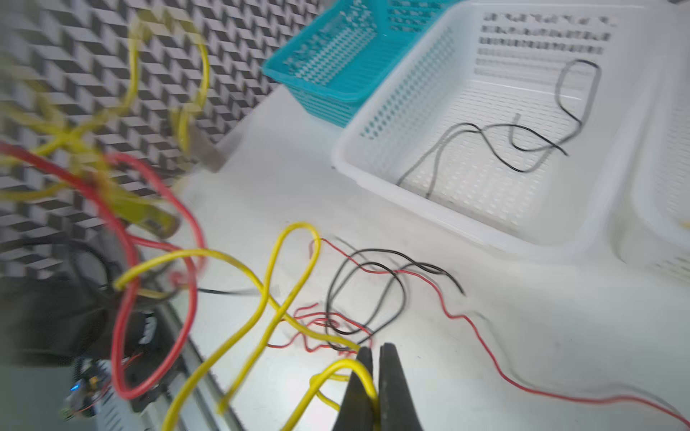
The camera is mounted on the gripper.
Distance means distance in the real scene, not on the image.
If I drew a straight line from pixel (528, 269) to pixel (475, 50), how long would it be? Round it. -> My estimate is 14 in.
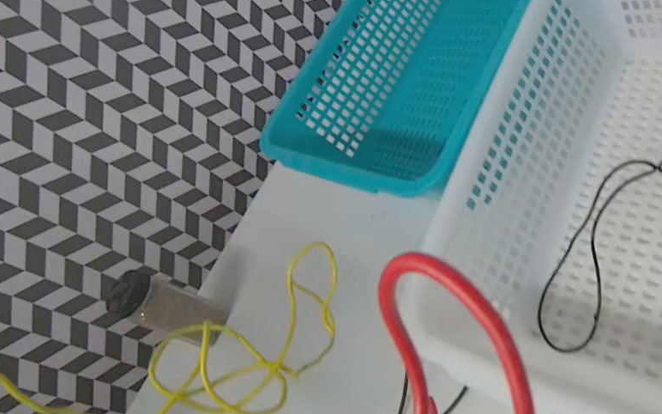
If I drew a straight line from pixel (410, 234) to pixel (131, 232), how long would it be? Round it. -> My estimate is 15 in.
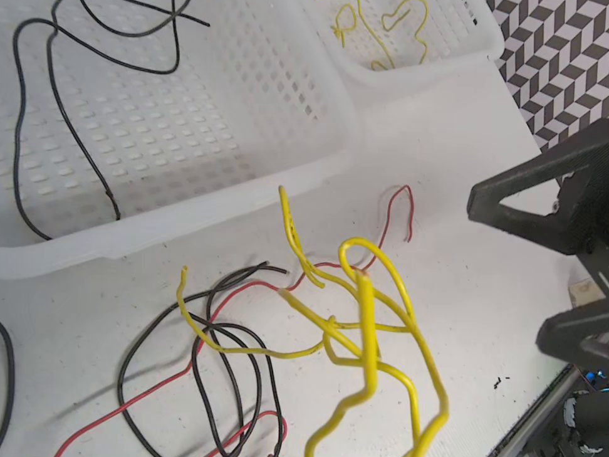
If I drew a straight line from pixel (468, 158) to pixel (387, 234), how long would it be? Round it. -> My estimate is 9 in.
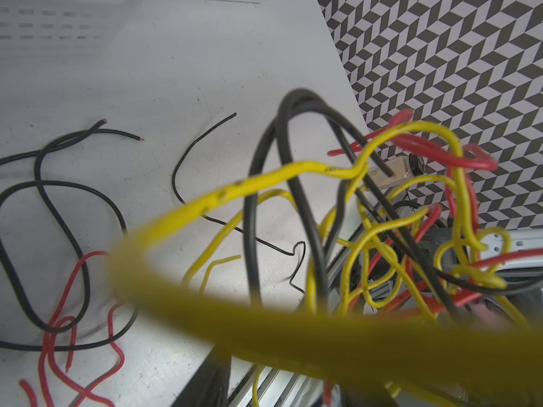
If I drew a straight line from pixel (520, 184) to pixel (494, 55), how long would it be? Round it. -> My estimate is 10 in.
